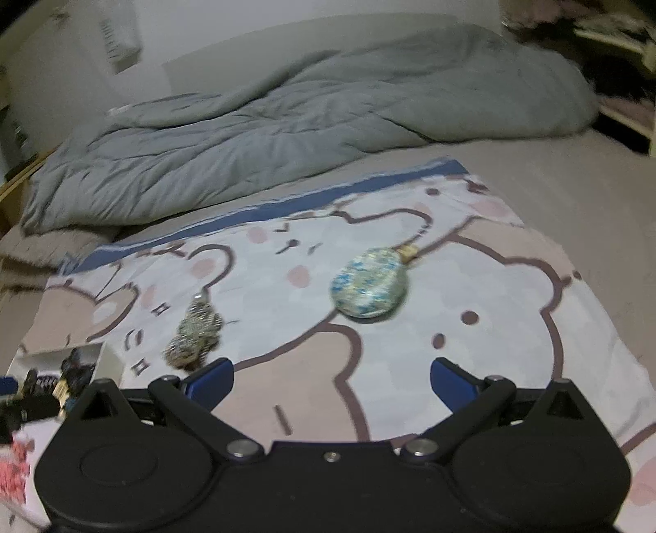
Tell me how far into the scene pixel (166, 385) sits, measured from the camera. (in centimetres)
From where the picture was taken, pixel (166, 385) is about 7.8 cm away.

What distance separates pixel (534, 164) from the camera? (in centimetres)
Pixel (534, 164) has a depth from the camera of 53.0 cm.

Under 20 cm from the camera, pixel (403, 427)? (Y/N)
N

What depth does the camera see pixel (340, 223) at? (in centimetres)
Seen from the camera, pixel (340, 223) lies at a depth of 45.9 cm.

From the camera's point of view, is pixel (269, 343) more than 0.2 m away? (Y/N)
Y

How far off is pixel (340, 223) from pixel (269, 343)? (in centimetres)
The distance from pixel (269, 343) to pixel (340, 223) is 21.9 cm.

